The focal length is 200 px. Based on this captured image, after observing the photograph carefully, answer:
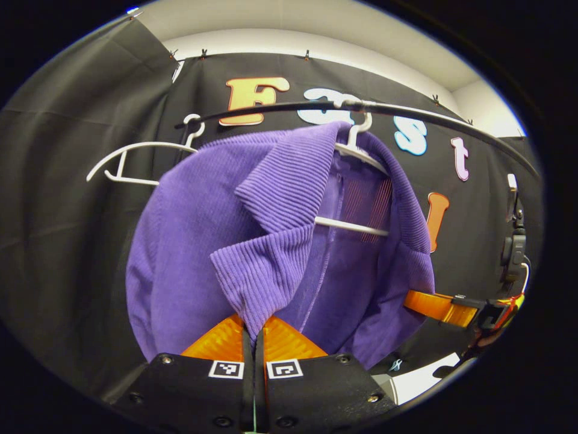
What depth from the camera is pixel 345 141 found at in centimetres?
21.5

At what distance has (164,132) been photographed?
639 millimetres

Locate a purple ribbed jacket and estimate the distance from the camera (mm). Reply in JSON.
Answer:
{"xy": [207, 241], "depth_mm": 160}

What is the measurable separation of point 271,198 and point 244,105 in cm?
72.5

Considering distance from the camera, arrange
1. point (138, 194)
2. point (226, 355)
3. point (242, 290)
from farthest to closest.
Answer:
1. point (138, 194)
2. point (242, 290)
3. point (226, 355)

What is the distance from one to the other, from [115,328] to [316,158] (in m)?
0.877

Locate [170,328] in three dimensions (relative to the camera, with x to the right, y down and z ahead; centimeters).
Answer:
(-11.8, 13.6, 14.2)

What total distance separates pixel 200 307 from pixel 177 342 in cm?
6.4

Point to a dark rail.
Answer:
[411, 111]

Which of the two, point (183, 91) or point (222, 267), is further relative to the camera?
point (183, 91)

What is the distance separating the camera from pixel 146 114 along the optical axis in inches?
20.72

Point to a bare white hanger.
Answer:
[120,167]

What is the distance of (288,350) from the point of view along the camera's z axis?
0.273ft

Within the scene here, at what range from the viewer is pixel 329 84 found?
0.655 meters

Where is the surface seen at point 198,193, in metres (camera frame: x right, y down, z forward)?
(-0.080, -0.025, 0.156)

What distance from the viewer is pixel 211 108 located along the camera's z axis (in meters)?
0.641

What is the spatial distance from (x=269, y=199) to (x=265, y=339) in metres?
0.104

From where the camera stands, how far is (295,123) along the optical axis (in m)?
0.647

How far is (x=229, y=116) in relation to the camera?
296mm

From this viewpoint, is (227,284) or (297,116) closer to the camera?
(227,284)
